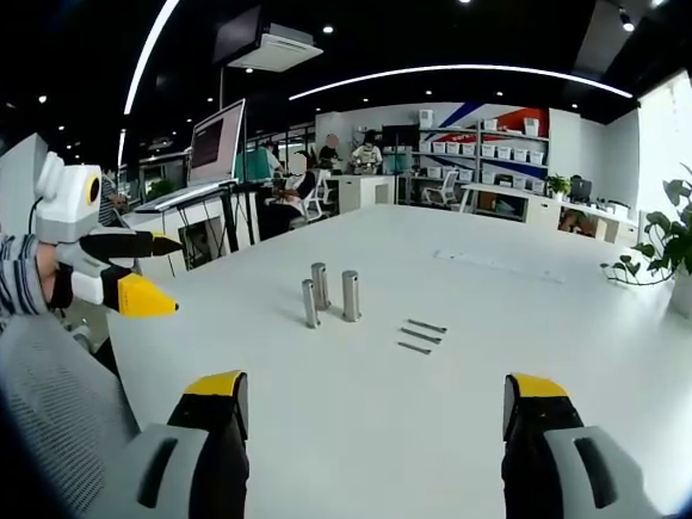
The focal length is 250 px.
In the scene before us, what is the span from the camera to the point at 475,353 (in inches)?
9.52

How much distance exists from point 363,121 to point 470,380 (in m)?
6.377

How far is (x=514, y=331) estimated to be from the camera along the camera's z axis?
26.6 cm

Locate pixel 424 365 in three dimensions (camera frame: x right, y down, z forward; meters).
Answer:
(0.080, 0.110, 0.236)

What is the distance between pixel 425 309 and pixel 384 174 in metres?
4.419

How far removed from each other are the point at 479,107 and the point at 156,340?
6.216 meters

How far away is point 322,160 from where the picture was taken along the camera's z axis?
4930 mm

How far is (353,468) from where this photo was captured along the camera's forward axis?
0.450ft

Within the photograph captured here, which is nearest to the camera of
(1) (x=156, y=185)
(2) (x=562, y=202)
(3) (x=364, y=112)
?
(2) (x=562, y=202)

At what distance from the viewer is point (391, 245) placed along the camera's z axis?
1.977 feet

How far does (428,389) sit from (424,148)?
5.697m

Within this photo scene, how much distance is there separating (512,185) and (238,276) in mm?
5241

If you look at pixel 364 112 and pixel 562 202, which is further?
pixel 364 112

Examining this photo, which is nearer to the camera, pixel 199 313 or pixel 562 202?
pixel 199 313

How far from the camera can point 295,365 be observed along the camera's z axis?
24.5 centimetres

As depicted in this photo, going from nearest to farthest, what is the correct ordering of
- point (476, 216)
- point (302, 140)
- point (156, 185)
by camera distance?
point (476, 216) → point (156, 185) → point (302, 140)

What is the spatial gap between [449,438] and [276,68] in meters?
4.158

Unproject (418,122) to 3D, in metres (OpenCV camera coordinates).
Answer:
(1.590, -3.139, 4.982)

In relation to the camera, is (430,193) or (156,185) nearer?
(156,185)

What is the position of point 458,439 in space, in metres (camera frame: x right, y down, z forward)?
(0.087, 0.144, 0.148)

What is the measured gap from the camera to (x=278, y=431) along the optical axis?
16.8cm

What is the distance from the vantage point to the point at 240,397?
11.9cm

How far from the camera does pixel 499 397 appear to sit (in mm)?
178
